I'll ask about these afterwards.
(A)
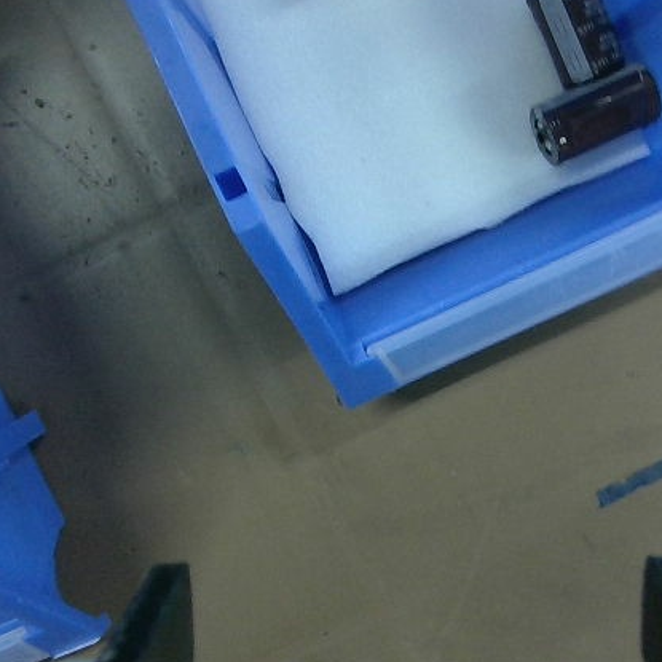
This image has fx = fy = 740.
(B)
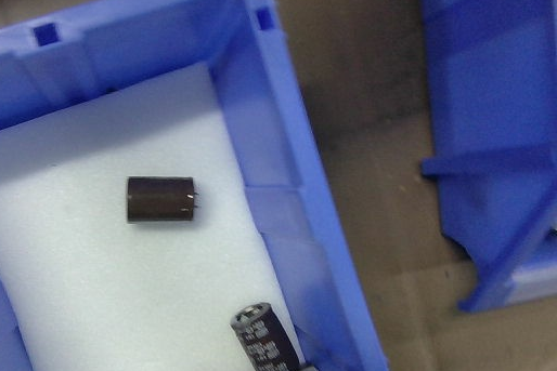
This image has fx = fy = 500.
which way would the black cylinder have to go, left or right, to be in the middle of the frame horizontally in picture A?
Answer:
Left
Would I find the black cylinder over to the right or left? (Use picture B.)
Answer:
Left
